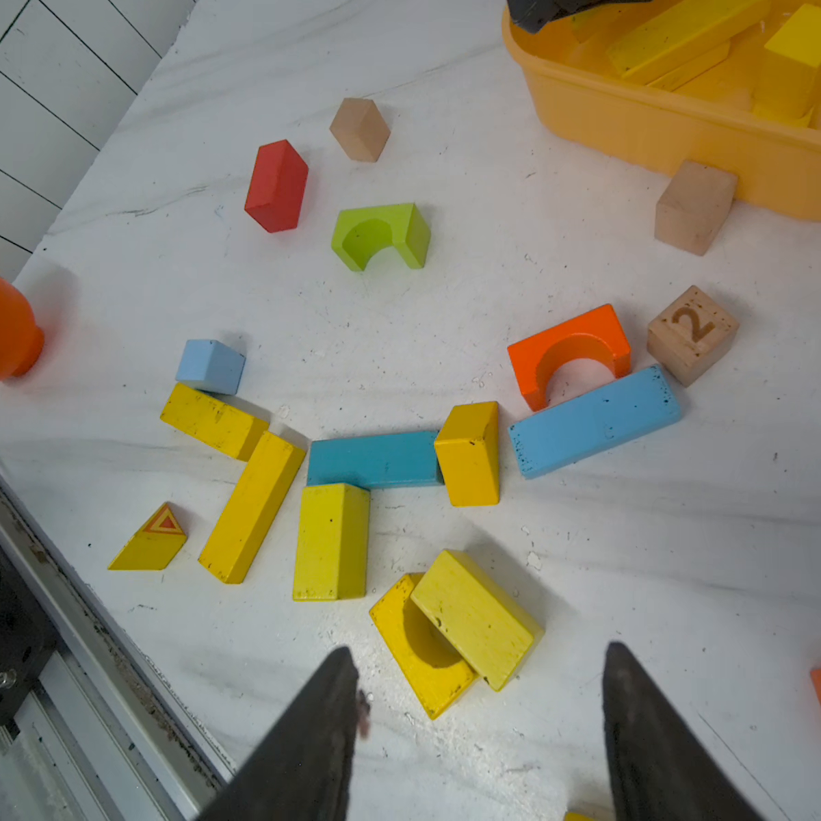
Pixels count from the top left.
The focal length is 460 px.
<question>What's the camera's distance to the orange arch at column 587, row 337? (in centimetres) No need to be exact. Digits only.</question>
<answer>24</answer>
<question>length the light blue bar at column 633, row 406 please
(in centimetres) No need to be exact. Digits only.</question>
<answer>9</answer>
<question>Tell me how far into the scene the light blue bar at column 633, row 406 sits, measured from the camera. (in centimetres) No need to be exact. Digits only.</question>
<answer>24</answer>
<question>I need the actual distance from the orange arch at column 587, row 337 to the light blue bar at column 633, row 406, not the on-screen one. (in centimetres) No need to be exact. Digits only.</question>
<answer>4</answer>
